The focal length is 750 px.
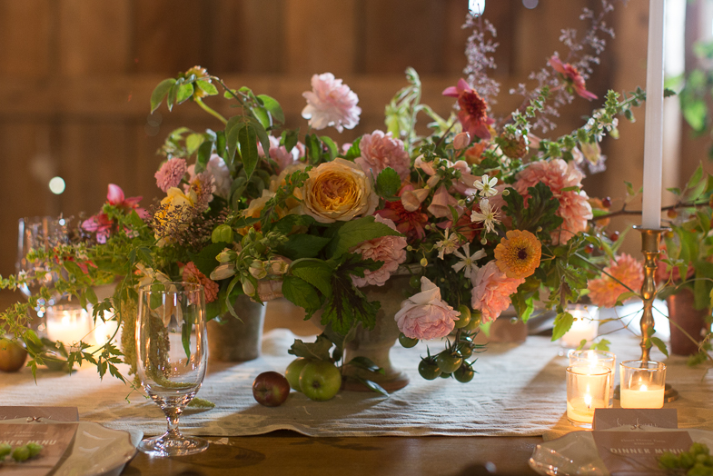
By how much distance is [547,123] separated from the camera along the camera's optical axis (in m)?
1.11

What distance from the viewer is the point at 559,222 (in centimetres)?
101

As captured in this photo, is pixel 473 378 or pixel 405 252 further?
pixel 473 378

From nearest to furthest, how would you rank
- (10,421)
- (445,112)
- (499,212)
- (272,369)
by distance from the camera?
(10,421) → (499,212) → (272,369) → (445,112)

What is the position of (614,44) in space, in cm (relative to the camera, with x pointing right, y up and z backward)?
(95, 71, -275)

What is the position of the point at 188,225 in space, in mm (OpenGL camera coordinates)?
(-228, 17, -1014)

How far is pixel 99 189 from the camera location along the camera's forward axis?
9.90 feet

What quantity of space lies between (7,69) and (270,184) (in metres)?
2.45

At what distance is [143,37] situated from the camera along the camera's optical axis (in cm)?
296

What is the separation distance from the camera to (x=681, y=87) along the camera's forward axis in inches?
107

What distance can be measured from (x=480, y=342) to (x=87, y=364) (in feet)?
2.25

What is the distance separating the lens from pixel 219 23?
2.99m

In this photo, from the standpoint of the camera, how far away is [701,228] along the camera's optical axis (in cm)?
116

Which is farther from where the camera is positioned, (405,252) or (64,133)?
(64,133)

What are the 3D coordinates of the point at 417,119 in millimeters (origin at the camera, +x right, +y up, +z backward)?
(233, 454, -2856)

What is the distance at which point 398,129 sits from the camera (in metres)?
1.25

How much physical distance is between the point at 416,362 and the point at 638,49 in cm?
200

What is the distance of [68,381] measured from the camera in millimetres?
1143

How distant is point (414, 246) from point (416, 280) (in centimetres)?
6

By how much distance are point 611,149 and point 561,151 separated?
1.84m

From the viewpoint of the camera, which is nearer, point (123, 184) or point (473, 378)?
point (473, 378)

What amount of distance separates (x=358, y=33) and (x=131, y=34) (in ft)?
2.96

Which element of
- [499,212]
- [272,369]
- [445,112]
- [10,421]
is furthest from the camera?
[445,112]
